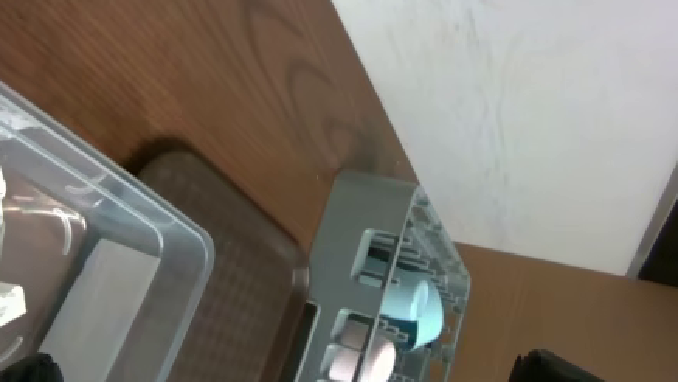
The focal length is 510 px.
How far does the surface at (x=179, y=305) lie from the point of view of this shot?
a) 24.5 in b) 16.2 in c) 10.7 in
c
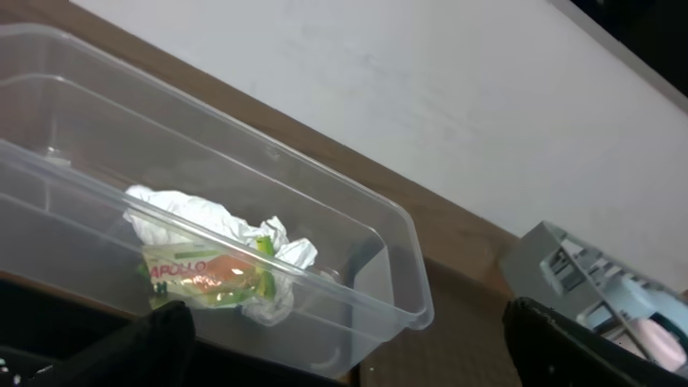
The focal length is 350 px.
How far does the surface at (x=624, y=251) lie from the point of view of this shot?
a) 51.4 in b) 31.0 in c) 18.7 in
b
